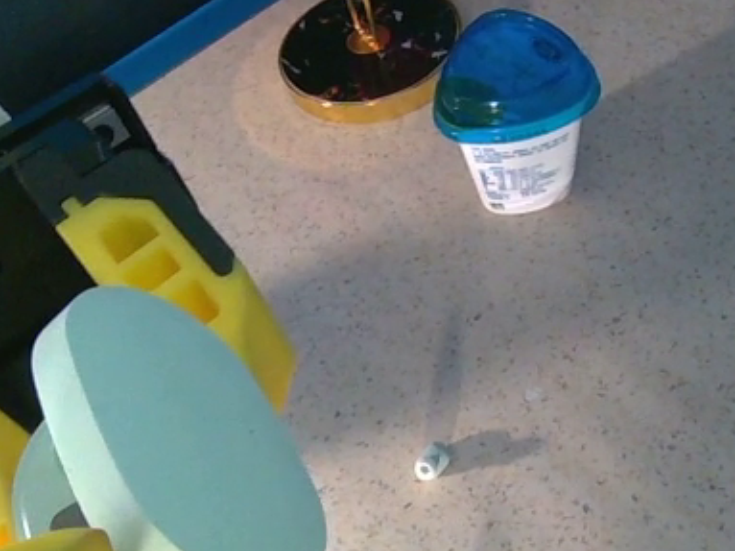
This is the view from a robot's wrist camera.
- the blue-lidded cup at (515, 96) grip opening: 3.5 in
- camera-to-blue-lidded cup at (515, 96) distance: 17.2 in
